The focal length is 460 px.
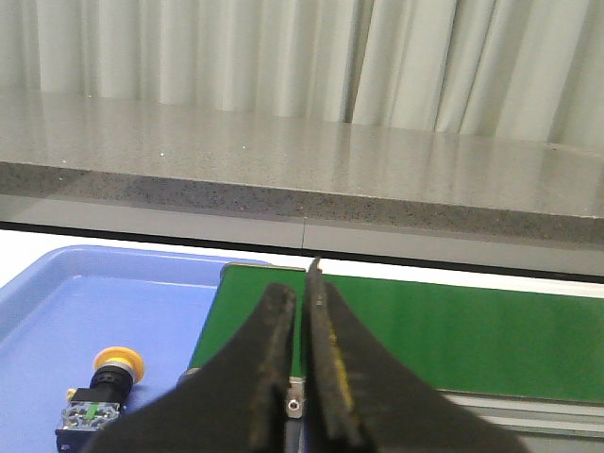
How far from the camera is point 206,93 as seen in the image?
1101 mm

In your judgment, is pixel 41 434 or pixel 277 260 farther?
pixel 277 260

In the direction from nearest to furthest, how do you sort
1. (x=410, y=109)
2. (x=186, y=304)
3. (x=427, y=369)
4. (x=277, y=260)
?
(x=427, y=369) < (x=186, y=304) < (x=277, y=260) < (x=410, y=109)

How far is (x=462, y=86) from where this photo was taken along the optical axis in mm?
1009

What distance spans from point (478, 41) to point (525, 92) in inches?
5.75

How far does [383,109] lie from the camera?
3.441 feet

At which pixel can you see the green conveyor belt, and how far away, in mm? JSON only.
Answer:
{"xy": [453, 331], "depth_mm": 370}

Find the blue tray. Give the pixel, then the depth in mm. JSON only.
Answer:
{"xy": [85, 293], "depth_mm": 494}

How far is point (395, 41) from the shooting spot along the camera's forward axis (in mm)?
1000

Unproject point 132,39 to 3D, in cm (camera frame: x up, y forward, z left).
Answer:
(38.5, 107.3, 38.8)

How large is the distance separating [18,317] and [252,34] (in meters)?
0.79

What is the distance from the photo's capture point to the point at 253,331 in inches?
3.35

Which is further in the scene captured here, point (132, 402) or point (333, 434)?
point (132, 402)

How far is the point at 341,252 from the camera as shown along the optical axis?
0.64 meters

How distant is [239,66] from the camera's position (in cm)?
106.8

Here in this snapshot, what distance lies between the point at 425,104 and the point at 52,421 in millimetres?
907

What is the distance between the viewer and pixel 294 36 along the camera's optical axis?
1.03m

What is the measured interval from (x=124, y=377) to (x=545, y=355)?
12.43 inches

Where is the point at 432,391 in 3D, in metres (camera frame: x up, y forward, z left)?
(-0.026, 0.067, -0.019)
